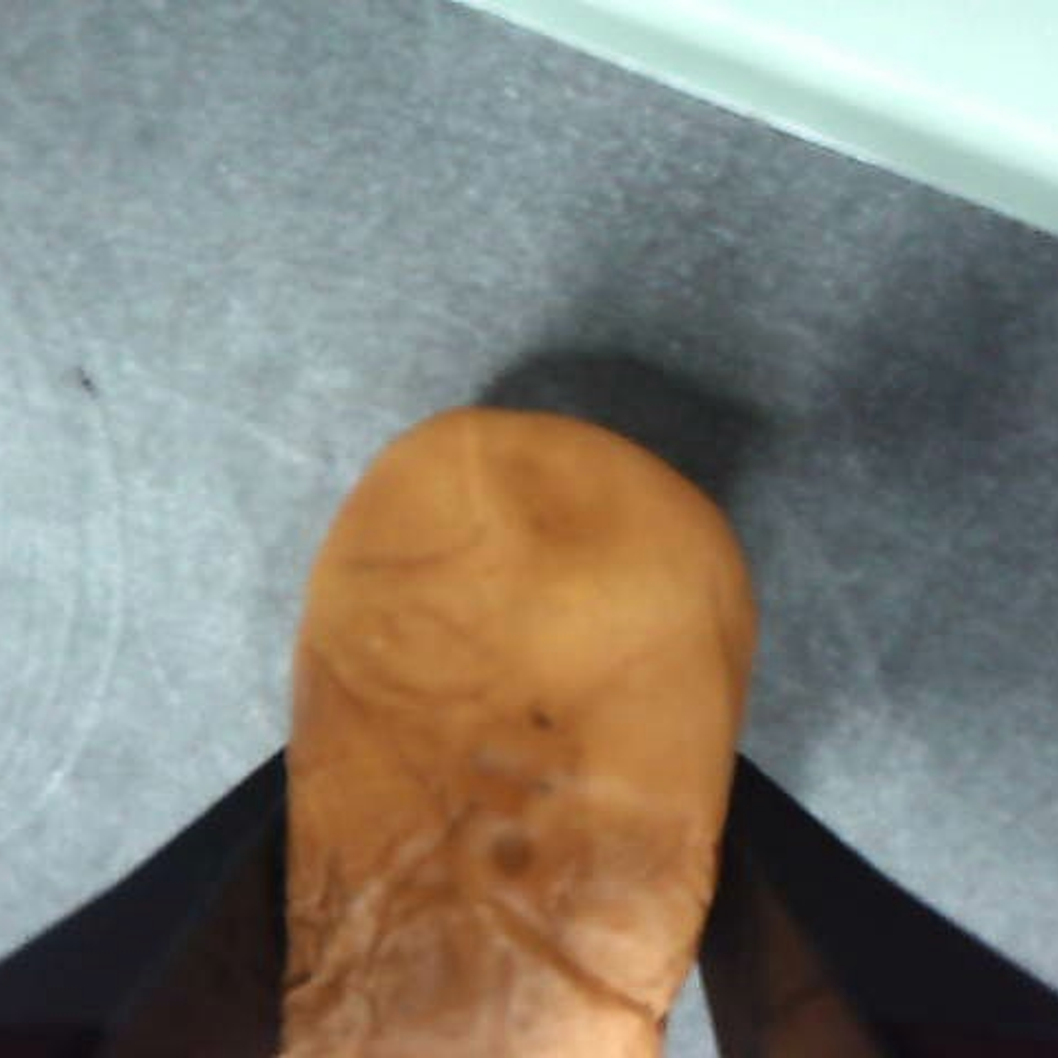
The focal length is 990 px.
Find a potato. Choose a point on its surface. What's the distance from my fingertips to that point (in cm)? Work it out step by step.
Where the fingertips would meet: at (495, 764), depth ~ 12.3 cm
Potato: at (514, 706), depth ~ 8.9 cm
Ahead = object depth - fingertip depth = 8.9 - 12.3 = -3.4 cm
Right of the fingertips ~ 0.1 cm
Down from the fingertips ~ -1.3 cm
Total distance = sqrt(ahead**2 + right**2 + down**2) = sqrt((-3.4)**2 + 0.1**2 + (-1.3)**2) = 3.6 cm
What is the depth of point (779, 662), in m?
0.13
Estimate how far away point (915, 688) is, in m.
0.13
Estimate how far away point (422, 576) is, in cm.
9.3
